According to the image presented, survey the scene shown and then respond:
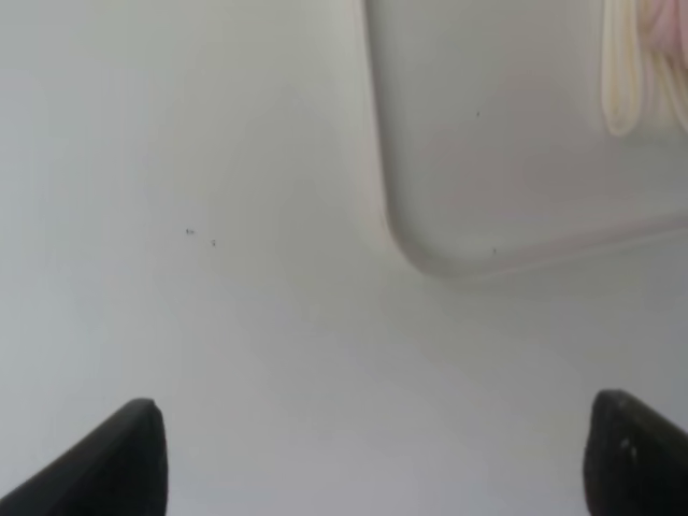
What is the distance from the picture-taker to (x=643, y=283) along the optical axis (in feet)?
0.969

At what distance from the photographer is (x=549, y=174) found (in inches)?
10.55

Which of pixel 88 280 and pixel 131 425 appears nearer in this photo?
pixel 131 425

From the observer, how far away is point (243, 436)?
239mm

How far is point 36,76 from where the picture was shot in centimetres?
19.9

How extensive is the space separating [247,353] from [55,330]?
64mm

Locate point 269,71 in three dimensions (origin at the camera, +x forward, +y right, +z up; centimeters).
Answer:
(22.3, -2.5, 6.3)

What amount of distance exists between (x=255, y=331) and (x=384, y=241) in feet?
0.193

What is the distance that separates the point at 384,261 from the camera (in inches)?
9.80

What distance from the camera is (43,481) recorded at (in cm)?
8.1

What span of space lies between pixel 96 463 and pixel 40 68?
0.502 feet

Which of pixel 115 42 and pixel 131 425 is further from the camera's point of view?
pixel 115 42

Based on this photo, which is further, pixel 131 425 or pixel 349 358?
pixel 349 358

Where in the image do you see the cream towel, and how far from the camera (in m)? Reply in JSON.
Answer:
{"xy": [621, 75], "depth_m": 0.264}

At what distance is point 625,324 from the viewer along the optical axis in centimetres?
29.5

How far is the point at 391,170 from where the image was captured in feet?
0.798

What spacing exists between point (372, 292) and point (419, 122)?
0.219ft

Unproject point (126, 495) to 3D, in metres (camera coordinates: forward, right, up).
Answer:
(0.093, -0.031, -0.034)
